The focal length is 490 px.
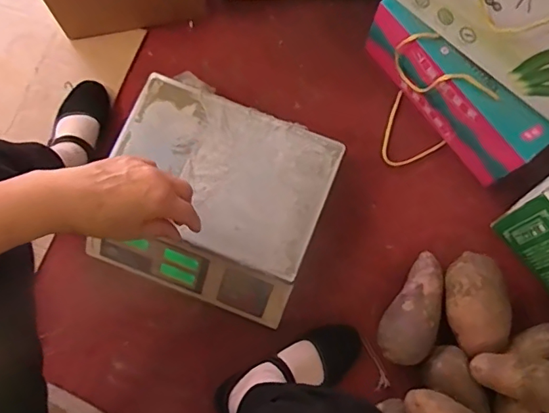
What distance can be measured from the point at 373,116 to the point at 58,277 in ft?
1.986

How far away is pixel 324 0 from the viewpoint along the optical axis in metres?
0.930

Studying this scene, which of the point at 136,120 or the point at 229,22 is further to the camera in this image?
the point at 229,22

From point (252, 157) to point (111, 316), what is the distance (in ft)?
1.140

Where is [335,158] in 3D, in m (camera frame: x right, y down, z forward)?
(0.095, -0.075, 0.759)

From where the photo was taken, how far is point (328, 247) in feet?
2.745

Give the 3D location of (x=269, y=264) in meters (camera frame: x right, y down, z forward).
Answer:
(-0.007, 0.085, 0.713)

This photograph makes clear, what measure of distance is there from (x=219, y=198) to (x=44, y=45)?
18.43 inches

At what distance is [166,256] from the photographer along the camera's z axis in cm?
77.2

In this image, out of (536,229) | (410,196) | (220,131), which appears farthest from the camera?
(410,196)

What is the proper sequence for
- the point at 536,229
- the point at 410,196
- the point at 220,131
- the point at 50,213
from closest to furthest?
1. the point at 50,213
2. the point at 536,229
3. the point at 220,131
4. the point at 410,196

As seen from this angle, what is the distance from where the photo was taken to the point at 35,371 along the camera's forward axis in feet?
1.769

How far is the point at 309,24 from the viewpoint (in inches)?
36.26

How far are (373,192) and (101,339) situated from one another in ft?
1.702

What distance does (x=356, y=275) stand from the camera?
825mm

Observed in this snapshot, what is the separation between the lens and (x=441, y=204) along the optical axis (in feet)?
2.779

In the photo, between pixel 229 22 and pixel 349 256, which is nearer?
pixel 349 256

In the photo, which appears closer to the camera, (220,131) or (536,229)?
(536,229)

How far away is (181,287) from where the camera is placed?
79.1cm

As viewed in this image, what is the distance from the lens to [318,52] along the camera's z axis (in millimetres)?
906

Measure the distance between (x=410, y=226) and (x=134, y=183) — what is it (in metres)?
0.561

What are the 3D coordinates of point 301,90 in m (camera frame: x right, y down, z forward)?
(0.048, -0.211, 0.891)

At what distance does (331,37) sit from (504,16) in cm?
33.8
